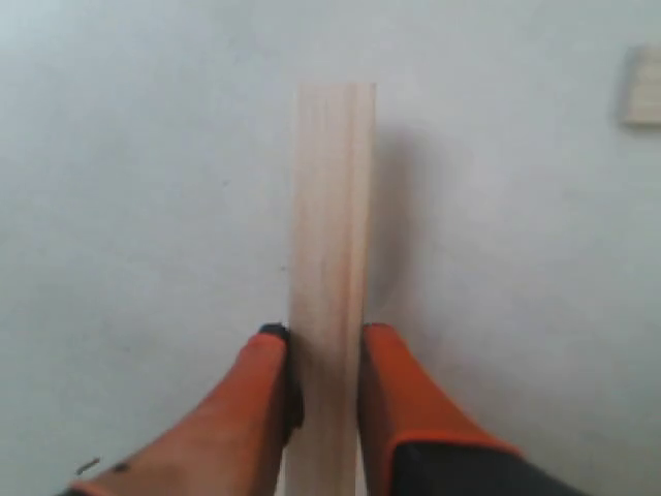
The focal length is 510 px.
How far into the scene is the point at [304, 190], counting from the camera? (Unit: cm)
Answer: The distance from the camera to the point at [304, 190] is 10.1 centimeters.
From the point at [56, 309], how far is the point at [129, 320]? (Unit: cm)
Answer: From the point at [56, 309] to the point at [129, 320] it is 2.1 centimeters.
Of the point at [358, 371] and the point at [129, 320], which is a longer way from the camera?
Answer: Of the pair the point at [358, 371] and the point at [129, 320], the one farther out is the point at [129, 320].
